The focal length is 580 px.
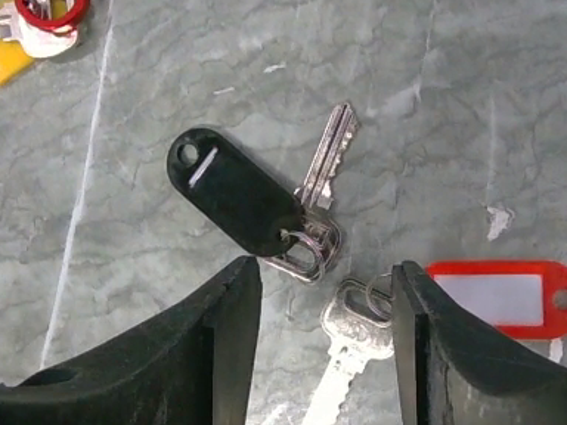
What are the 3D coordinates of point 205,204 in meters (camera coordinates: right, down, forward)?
(-0.023, -0.003, 0.181)

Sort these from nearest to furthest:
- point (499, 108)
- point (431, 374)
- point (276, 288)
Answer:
point (431, 374) → point (499, 108) → point (276, 288)

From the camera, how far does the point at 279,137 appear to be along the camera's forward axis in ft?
0.574

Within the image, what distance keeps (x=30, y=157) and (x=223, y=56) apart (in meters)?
0.074

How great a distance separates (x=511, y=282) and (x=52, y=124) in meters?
0.152

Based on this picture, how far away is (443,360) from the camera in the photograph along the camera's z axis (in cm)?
7.8

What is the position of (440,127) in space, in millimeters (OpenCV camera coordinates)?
(45, -24, 161)

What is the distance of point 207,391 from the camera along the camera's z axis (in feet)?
0.310

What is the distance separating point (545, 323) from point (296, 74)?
0.101 m

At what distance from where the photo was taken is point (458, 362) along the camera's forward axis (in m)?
0.076

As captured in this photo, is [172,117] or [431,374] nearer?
[431,374]

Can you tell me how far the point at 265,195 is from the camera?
0.174m

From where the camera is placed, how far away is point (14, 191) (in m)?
0.203

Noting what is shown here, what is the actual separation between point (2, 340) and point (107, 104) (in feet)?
0.297

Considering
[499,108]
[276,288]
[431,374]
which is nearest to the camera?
[431,374]

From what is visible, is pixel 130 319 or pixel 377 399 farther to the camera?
pixel 130 319

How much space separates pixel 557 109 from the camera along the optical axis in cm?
15.2

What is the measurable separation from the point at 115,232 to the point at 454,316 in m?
0.127

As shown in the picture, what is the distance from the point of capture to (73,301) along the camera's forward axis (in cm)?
20.1

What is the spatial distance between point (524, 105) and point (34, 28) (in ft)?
0.495

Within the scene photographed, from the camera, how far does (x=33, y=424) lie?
47mm

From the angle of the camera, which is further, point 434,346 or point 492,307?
point 492,307

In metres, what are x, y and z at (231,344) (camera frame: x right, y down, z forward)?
(-0.010, 0.025, 0.113)
